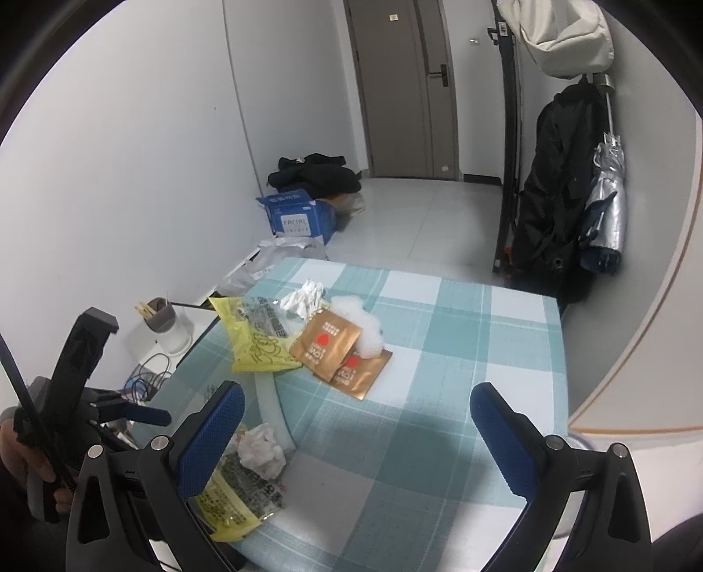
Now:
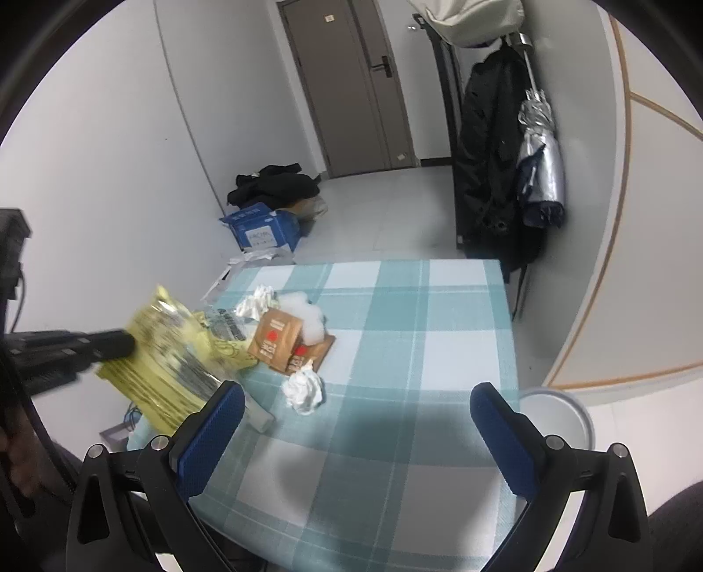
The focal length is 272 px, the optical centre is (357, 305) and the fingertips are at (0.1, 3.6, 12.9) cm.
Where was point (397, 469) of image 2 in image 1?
[448, 505]
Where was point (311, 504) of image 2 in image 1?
[351, 533]
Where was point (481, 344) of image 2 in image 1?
[538, 385]
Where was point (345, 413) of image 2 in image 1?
[397, 440]
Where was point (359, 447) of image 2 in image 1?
[410, 478]
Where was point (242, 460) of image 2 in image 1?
[278, 480]
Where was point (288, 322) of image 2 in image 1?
[345, 329]
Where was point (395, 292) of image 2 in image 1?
[456, 315]
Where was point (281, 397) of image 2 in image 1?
[325, 411]
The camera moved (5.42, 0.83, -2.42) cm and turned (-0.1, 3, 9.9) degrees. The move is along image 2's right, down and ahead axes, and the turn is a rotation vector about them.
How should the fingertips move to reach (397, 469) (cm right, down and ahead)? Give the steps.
In image 1: (448, 505)
Lens distortion: too large to triangulate
Depth ≈ 18.5 cm
Right of the camera ≈ 3.2 cm
Down from the camera ≈ 12.9 cm
From the fingertips = (right, down, depth) − fingertips = (3.2, 12.9, 18.5) − (0.1, 3.6, 12.9) = (3.1, 9.3, 5.6) cm
Between the fingers? no
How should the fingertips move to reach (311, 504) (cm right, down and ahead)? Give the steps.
In image 1: (351, 533)
Lens distortion: too large to triangulate
Depth ≈ 17.5 cm
Right of the camera ≈ -3.7 cm
Down from the camera ≈ 16.2 cm
From the fingertips = (right, down, depth) − fingertips = (-3.7, 16.2, 17.5) − (0.1, 3.6, 12.9) = (-3.8, 12.6, 4.6) cm
Between the fingers? no
